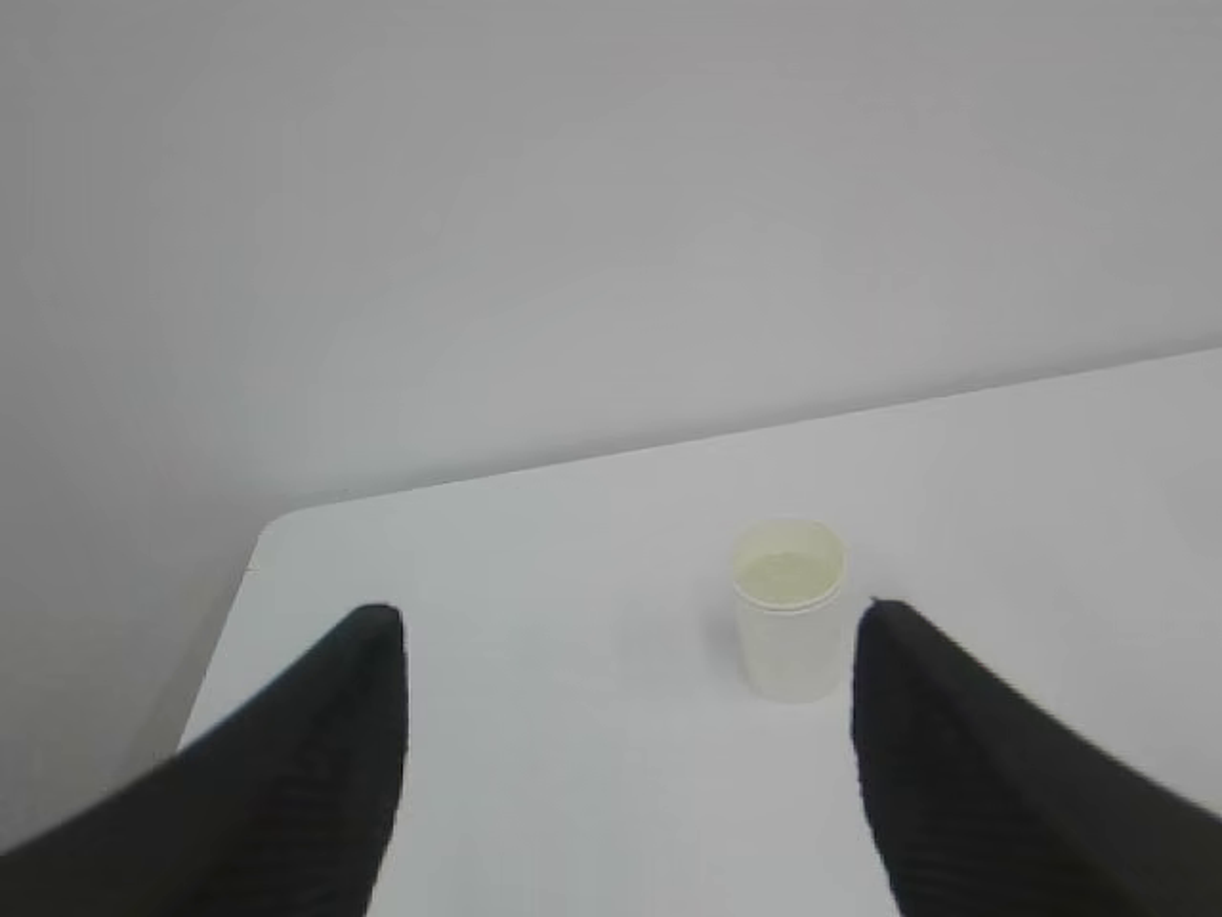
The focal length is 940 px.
Let's figure out how wide the cup is. (Unit: cm) Round it. That'd be about 6 centimetres.
What's the z-distance of the cup from the camera? (Unit: cm) Round it. Close to 55 centimetres.
What is the longest measurement of the cup? (Unit: cm) Round it. 10 centimetres end to end.
